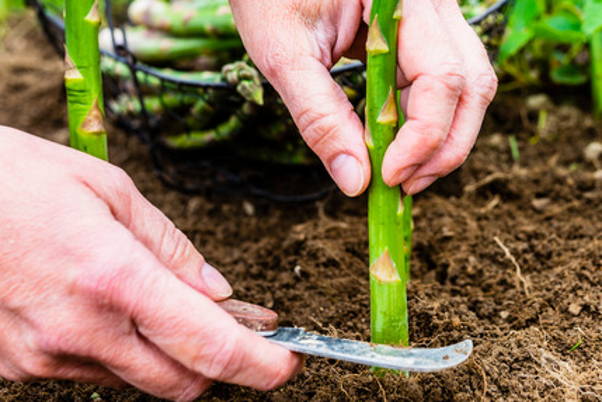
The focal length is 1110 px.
What distance separates the garden knife located at (x=341, y=345) from the camera?
around 16.5 inches
What's the camera's distance to the wire basket located at (x=221, y=104)?
around 23.4 inches
